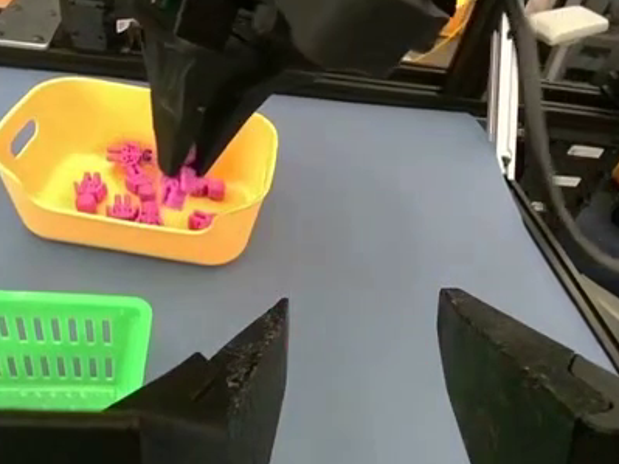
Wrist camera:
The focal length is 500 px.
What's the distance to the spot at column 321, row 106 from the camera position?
48.5 centimeters
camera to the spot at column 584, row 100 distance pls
60.9 centimeters
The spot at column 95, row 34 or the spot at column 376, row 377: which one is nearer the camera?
The spot at column 376, row 377
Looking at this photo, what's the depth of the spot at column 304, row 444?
24.6 centimeters
